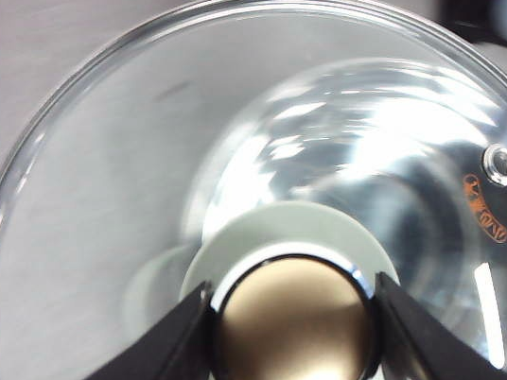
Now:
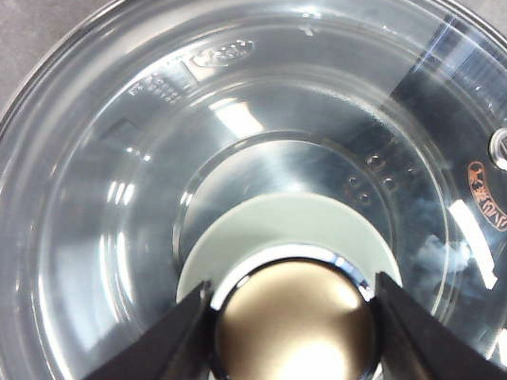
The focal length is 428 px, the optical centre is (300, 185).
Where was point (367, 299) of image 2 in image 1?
moved
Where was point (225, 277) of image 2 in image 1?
moved
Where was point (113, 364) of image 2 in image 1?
on the gripper
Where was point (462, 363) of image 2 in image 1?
on the gripper
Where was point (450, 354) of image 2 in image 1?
on the gripper
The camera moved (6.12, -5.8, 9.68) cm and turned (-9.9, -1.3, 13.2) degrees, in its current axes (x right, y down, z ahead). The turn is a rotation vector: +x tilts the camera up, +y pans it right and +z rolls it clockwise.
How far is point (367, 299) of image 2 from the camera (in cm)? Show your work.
Same point in image 1: it moved, so can't triangulate
Depth by eye: about 11.0 cm
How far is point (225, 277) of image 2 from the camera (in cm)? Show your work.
Same point in image 1: it moved, so can't triangulate
Depth by eye: about 11.0 cm
